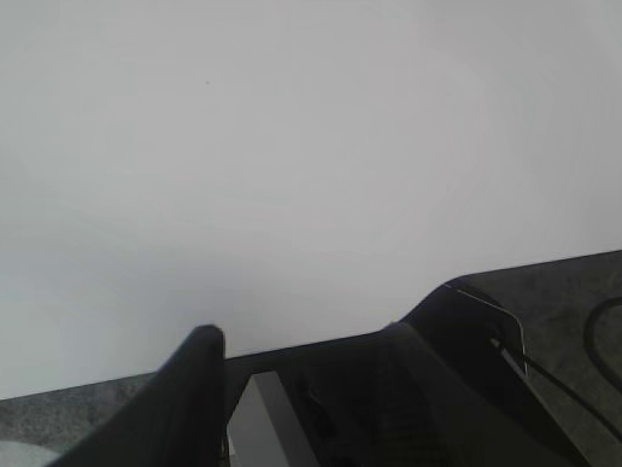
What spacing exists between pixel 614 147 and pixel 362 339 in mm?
201

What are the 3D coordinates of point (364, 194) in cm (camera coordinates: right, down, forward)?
(3.2, -2.3, 35.0)

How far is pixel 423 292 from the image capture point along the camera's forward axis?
0.357m

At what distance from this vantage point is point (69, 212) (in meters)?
0.315

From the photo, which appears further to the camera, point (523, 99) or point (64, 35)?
point (523, 99)

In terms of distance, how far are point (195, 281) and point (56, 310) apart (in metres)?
0.074

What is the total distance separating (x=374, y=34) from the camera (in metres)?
0.350

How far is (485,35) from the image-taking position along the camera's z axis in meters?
0.365

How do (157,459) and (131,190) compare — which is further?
(131,190)

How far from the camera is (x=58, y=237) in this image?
314 mm

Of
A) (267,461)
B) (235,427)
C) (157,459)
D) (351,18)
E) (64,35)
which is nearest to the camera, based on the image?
(157,459)

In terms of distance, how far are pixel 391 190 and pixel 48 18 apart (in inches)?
8.35

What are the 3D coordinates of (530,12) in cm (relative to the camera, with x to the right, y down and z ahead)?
(13.6, -13.7, 37.1)

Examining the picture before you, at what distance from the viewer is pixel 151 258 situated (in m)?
0.324

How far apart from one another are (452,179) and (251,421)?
76.1 centimetres

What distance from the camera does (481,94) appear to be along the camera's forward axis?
0.365 metres

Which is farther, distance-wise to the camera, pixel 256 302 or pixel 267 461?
pixel 267 461

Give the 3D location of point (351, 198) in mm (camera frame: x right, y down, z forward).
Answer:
(24, -21, 348)

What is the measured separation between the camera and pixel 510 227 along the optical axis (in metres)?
0.369

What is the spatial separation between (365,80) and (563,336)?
1.372m

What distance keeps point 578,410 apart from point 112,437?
65.53 inches

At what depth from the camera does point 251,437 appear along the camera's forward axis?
1.011 m

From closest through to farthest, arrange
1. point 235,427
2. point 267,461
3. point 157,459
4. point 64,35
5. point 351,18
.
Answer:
point 157,459
point 64,35
point 351,18
point 267,461
point 235,427
